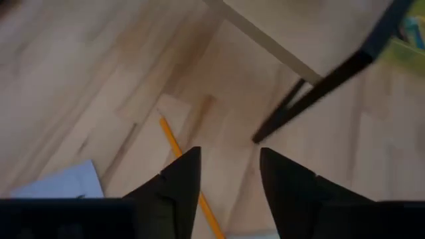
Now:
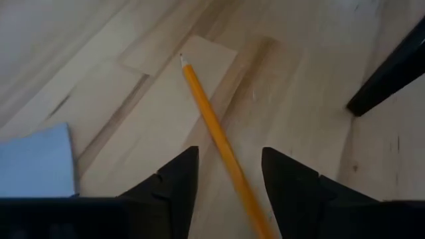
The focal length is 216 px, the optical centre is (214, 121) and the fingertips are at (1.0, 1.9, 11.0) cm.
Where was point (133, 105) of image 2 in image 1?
[130, 144]
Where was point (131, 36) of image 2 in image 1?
[123, 94]
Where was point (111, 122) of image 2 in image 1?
[118, 155]
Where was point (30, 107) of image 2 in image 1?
[63, 148]
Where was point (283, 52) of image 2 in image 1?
[219, 105]
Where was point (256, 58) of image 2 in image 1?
[202, 109]
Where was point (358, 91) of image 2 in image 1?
[257, 129]
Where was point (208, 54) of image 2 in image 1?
[174, 107]
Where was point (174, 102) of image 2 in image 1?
[155, 141]
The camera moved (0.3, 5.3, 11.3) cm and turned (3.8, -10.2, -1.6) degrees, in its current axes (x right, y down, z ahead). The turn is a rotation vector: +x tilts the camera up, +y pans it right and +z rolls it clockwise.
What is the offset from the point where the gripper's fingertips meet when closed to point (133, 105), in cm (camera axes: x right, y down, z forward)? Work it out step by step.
Match in image 1: (130, 144)
Lens distortion: small
With the camera's turn undone = (130, 144) rotated by (-3.8, 10.2, 1.6) degrees = (171, 155)
Shift in y = 155 - 105 = 50 px
Pixels from centre = 155 - 121 = 34 px
Depth = (focal length * move down - pixels from centre * move ahead) / shift = (216 * 5.3 - 34 * 11.3) / 50 = (1144.8 - 384.2) / 50 = 760.6 / 50 = 15.2 cm
Right of the camera = (x - centre x) * depth / focal length = (133 - 214) * 15.2 / 216 = -5.7 cm
Down from the camera = (y - centre y) * depth / focal length = (105 - 121) * 15.2 / 216 = -1.1 cm
From the fingertips = (right, down, depth) - fingertips = (-5.7, -1.1, 15.2) - (1.0, 1.9, 11.0) = (-6.7, -3.0, 4.2) cm
Between the fingers? no
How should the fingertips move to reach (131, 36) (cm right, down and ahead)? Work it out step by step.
Match in image 1: (123, 94)
Lens distortion: small
With the camera's turn undone = (123, 94) rotated by (-3.8, 10.2, 1.6) degrees = (166, 108)
Shift in y = 108 - 36 = 72 px
Pixels from centre = 108 - 121 = -13 px
Depth = (focal length * move down - pixels from centre * move ahead) / shift = (216 * 5.3 - (-13) * 11.3) / 72 = (1144.8 - (-146.9)) / 72 = 1291.7 / 72 = 17.9 cm
Right of the camera ≈ -6.9 cm
Down from the camera ≈ -7.2 cm
From the fingertips = (right, down, depth) - fingertips = (-6.9, -7.2, 17.9) - (1.0, 1.9, 11.0) = (-7.9, -9.1, 6.9) cm
Between the fingers? no
